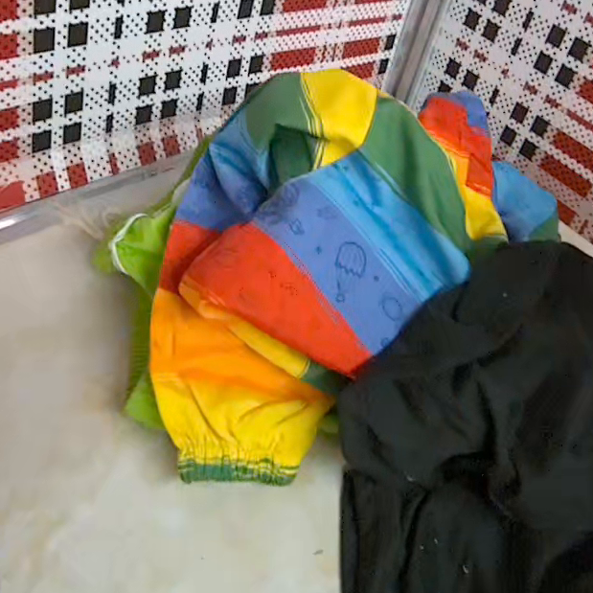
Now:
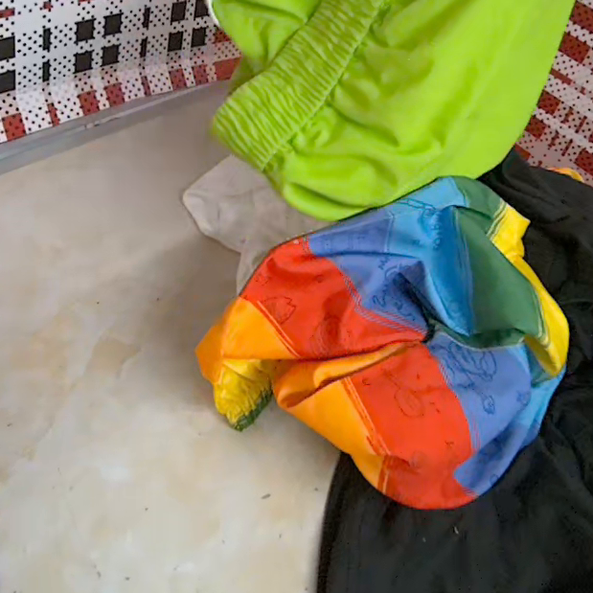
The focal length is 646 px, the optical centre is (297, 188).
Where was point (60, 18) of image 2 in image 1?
[126, 74]
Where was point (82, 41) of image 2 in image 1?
[144, 96]
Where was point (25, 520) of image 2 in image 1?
[86, 564]
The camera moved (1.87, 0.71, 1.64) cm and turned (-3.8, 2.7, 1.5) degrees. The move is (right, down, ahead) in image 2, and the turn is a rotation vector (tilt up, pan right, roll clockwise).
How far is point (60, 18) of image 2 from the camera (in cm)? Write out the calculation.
Same point in image 1: (126, 74)
Lens distortion: small, but non-square pixels can throw off triangulation
Depth ≈ 59.4 cm
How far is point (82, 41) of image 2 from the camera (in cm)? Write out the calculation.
Same point in image 1: (144, 96)
Lens distortion: small, but non-square pixels can throw off triangulation
Depth ≈ 62.6 cm
